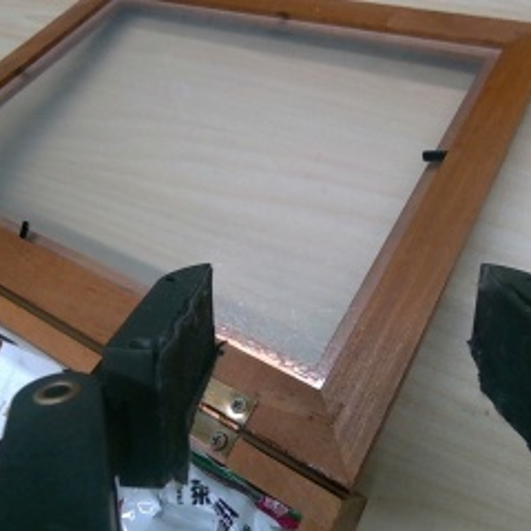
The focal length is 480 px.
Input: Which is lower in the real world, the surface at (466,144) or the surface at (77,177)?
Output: the surface at (77,177)
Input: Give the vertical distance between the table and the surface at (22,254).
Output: approx. 4.8 centimetres
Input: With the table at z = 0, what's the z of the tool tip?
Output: approx. 6.8 centimetres
